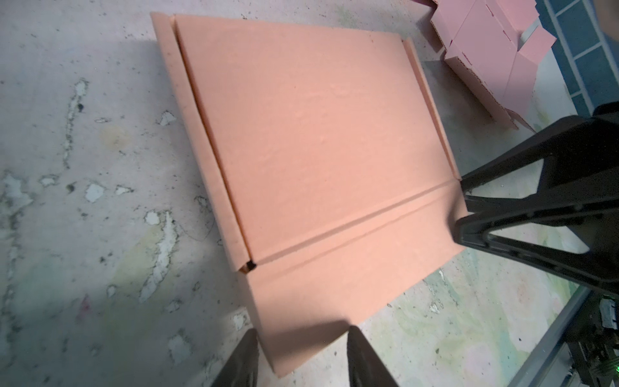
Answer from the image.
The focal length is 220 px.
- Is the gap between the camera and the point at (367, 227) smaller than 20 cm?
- yes
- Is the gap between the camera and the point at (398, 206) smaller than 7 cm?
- no
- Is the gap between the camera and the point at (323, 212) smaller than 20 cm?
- yes
